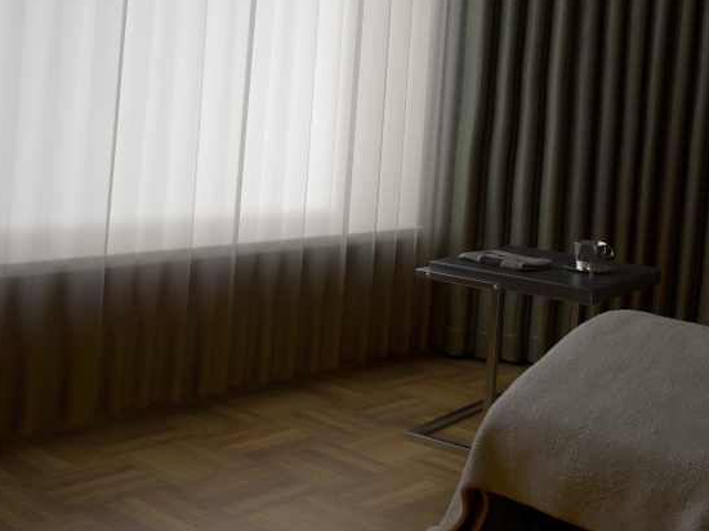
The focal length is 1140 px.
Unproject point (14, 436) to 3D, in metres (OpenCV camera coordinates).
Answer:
(-0.90, 0.45, 3.28)

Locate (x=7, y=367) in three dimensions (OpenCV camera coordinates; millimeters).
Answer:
(-897, 256, 3150)

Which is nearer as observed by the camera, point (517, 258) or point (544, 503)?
point (544, 503)

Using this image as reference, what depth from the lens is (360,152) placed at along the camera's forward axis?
3.92m

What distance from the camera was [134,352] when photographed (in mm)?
3412

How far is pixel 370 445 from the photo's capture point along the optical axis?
3.33 meters

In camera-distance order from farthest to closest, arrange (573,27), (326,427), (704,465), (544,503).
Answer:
(573,27)
(326,427)
(544,503)
(704,465)

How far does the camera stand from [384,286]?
4.08 meters

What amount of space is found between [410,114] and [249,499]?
5.41 ft

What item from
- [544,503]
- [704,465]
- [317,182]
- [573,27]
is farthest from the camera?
[573,27]

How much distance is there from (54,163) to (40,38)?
0.33 m

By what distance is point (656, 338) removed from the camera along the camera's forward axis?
2.60 meters

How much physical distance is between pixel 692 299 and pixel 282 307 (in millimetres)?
1653

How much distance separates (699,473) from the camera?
2179mm

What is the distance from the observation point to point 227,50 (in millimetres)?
3391

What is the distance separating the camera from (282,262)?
3753 mm

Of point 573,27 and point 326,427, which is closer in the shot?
point 326,427

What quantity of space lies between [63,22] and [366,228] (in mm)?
1338

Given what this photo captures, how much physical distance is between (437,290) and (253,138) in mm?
1089

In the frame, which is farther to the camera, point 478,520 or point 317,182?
point 317,182

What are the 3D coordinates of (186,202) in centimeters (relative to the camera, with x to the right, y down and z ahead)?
(-49, -19, 340)

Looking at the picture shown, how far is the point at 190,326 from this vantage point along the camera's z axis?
355 cm

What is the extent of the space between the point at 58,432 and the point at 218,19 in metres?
1.24
